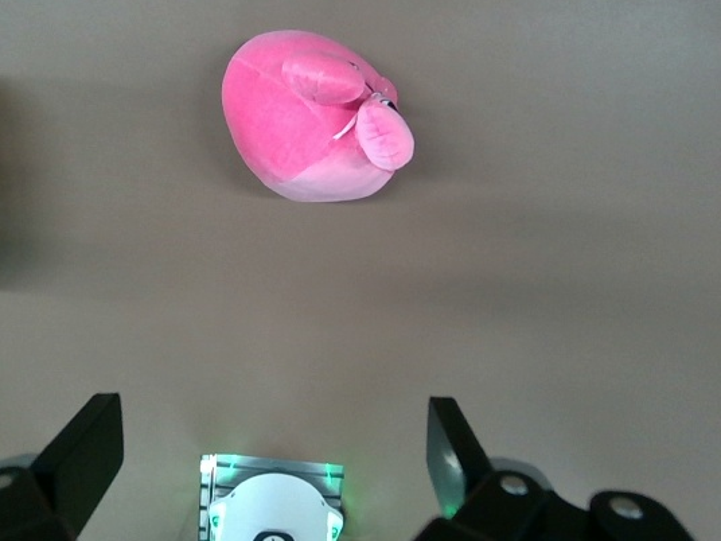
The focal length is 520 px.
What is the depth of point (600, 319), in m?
0.648
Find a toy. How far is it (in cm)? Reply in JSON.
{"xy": [316, 124], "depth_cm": 42.1}
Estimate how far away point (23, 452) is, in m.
0.713
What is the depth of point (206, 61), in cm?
55.8
